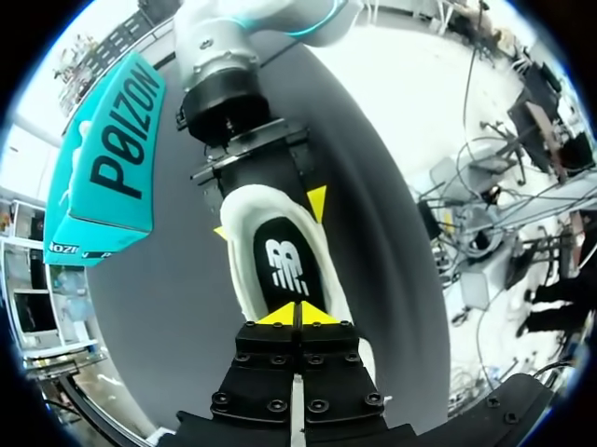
range offset the surface at column 414, row 304 behind the surface at column 326, row 365 (cm): 13.7
range offset the surface at column 327, row 221 behind the black insole at column 284, row 265 (cm): 4.0
range offset the surface at column 156, row 238 behind the surface at column 377, row 303 (cm): 4.1
camera-to-surface at column 386, row 221 distance (cm): 22.0
depth reading for the surface at column 367, row 261 (cm): 21.5
3D distance between the black insole at column 284, row 265 and the surface at column 414, row 304 (cm): 16.9
